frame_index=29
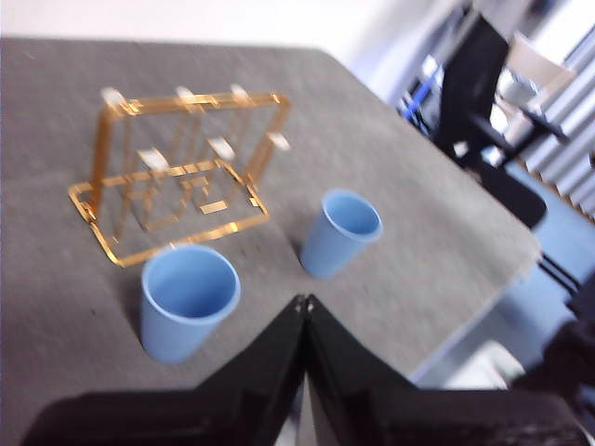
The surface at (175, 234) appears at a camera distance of 53.4 centimeters.
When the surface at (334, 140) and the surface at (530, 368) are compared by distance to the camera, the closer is the surface at (530, 368).
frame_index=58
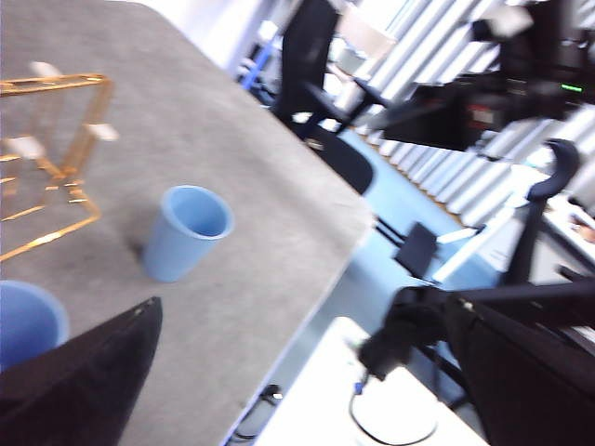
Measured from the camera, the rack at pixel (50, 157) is 56.2 centimeters away.
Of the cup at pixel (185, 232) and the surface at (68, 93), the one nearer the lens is the cup at pixel (185, 232).
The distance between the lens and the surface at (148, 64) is 85.9 centimeters.
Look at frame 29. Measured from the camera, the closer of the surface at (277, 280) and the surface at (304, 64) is the surface at (277, 280).
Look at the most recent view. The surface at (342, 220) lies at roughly 90.1 centimeters from the camera.
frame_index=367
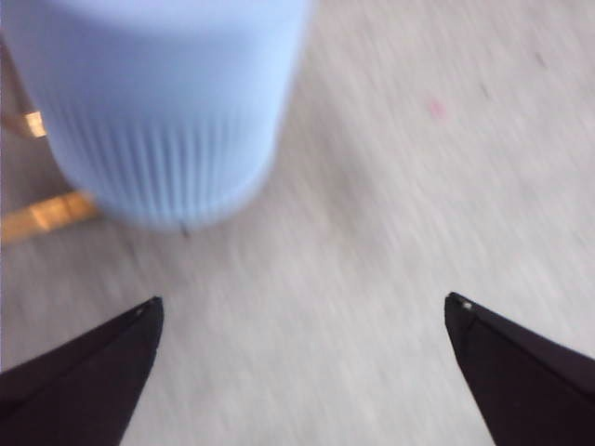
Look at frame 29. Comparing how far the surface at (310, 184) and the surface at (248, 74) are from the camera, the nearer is the surface at (310, 184).
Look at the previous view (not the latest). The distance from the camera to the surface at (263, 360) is 54.2 centimeters.
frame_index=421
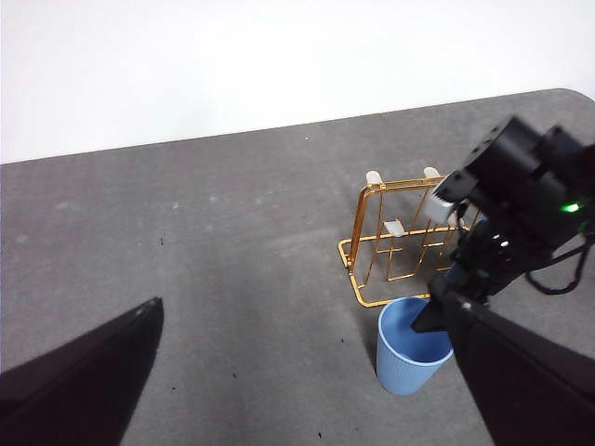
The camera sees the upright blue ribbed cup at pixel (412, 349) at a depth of 52.7 centimeters.
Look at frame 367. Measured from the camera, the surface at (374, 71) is 25.0 centimeters away.
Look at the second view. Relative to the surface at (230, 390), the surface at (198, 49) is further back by 55.2 centimeters.
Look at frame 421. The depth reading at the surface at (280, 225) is 70.7 centimeters.
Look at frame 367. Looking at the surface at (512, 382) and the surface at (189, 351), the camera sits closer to the surface at (512, 382).
